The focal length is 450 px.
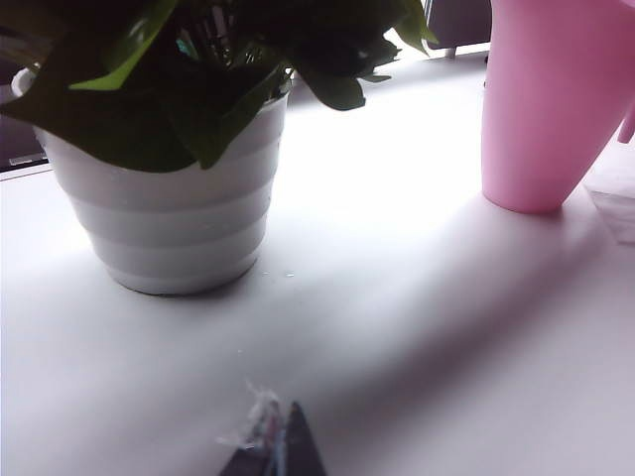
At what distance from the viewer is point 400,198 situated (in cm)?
44.6

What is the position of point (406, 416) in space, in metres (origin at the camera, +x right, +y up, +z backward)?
(0.044, -0.096, -0.245)

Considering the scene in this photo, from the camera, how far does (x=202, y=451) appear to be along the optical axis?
0.732ft

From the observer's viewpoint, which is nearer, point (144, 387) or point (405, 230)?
point (144, 387)

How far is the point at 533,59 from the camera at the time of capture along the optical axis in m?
0.334

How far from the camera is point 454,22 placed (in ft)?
3.007

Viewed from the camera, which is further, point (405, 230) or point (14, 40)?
point (405, 230)

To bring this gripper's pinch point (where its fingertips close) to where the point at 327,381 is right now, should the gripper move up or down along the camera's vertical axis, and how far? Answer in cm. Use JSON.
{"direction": "down", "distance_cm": 4.5}

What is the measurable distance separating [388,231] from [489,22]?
2.747ft

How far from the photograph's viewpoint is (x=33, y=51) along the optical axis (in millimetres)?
164

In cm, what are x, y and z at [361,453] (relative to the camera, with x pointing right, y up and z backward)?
(1.8, -10.8, -22.7)

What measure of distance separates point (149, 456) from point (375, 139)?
447 millimetres

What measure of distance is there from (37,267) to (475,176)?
421 millimetres

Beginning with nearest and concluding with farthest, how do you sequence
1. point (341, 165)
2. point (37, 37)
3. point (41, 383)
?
1. point (37, 37)
2. point (41, 383)
3. point (341, 165)

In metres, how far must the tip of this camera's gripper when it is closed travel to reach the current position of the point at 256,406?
0.162

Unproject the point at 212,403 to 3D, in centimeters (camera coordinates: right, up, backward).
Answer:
(-6.1, -8.9, -24.6)

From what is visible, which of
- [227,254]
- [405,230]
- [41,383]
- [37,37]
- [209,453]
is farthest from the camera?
[405,230]

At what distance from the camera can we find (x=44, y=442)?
0.222 m

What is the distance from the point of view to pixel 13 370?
0.256 m

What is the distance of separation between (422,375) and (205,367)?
12.8 centimetres

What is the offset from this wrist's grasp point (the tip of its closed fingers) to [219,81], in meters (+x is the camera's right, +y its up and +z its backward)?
(-0.031, 0.097, -0.074)

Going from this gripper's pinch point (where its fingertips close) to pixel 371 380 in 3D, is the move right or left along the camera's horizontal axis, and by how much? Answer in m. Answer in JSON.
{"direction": "right", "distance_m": 0.036}

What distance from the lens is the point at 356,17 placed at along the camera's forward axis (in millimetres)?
180

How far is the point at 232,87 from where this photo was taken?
0.554 feet

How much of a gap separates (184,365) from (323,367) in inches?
3.24

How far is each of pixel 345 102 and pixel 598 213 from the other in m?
0.360
